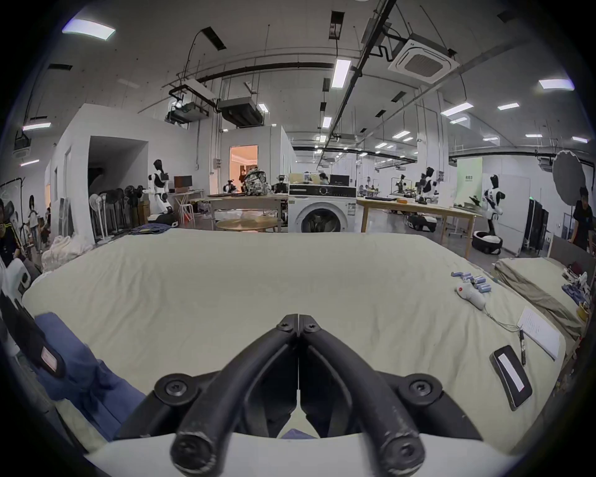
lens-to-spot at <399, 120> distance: 5.91 m
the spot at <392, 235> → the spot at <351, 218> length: 0.53 m
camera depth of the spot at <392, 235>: 1.01 m
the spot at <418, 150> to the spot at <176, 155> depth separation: 0.73 m
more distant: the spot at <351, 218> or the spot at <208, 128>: the spot at <208, 128>
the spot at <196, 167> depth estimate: 5.27 m
